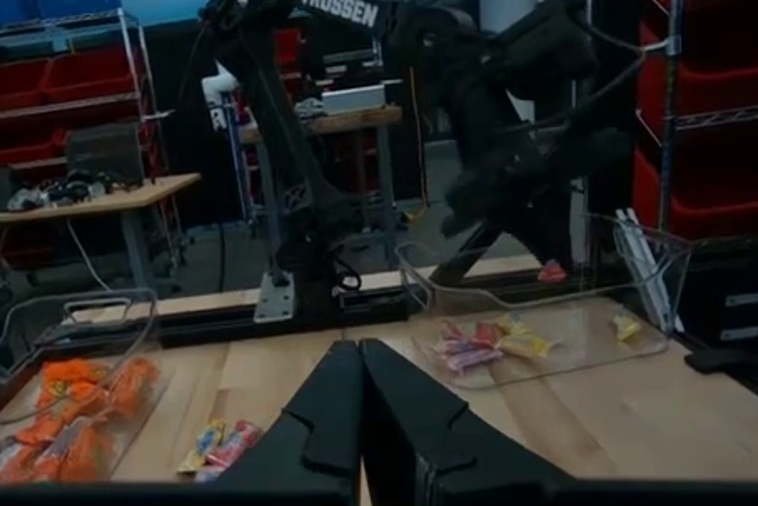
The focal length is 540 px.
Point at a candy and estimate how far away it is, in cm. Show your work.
Position in the image: (209, 436)
Edges: (183, 473), (222, 421)
Size in the image = sqrt((222 - 183)^2 + (473 - 421)^2) = 65 px
Actual size: about 5.6 cm
Depth = focal length * actual size / size in the image = 540 * 5.6 / 65 = 46.5 cm
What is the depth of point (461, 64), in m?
0.495
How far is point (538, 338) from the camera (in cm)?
54.9
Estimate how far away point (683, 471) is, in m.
0.376
